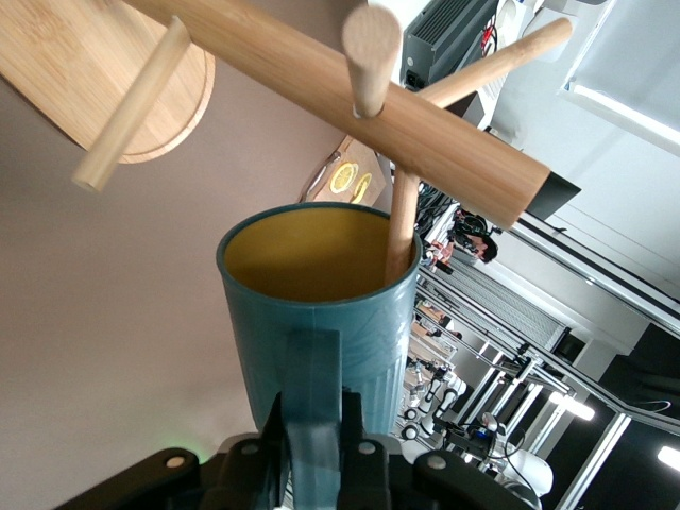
Prompt: What's the 3D distance the surface at x=507, y=464 to the surface at x=534, y=247 (cm)?
Response: 73.9

Prompt: What's the z-distance of the surface at x=122, y=318 from the camera (cm)?
Response: 47.5

Prompt: How far back from the lens is the surface at x=368, y=333 (cm)?
Response: 14.7

Prompt: Depth reading at the surface at x=534, y=247 (cm)?
Response: 73.7

Prompt: Give me the direct distance from the surface at x=37, y=288 to the surface at x=406, y=341. I need it in cm.
Response: 34.1

Prompt: Say the depth of the surface at x=271, y=239. I need it in cm.
Response: 18.8

Prompt: Estimate the distance between the camera and the surface at x=37, y=288. I need it in cm.
Response: 35.2

Prompt: Identify whichever of the surface at x=406, y=341 and the surface at x=507, y=464 lies farther from the camera.
Response: surface at x=507, y=464

